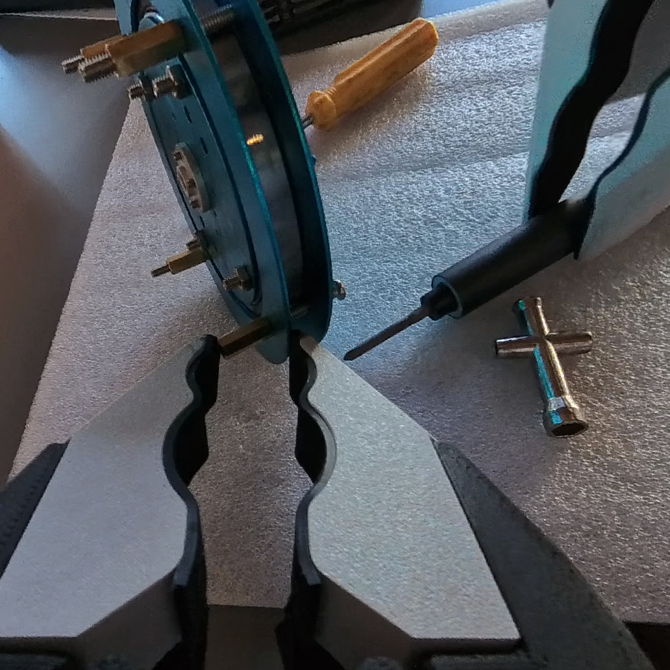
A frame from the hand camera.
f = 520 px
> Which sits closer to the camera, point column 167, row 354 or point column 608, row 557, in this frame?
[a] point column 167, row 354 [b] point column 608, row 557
[b] point column 608, row 557
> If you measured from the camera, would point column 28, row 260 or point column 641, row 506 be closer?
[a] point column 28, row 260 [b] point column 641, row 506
[b] point column 641, row 506
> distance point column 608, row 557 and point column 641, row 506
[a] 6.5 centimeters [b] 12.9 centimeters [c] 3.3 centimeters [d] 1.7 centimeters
[d] 1.7 centimeters
